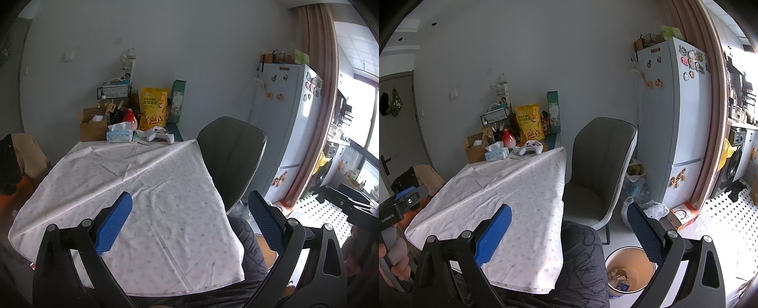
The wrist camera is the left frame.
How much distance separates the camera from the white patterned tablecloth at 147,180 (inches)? Approximately 19.4 in
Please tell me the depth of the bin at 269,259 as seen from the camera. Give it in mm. Approximately 534 mm
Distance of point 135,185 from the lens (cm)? Approximately 45.7 cm
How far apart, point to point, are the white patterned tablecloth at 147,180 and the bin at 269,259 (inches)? Approximately 29.8 in
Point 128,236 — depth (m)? Approximately 0.288 m
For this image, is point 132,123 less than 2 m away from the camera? Yes
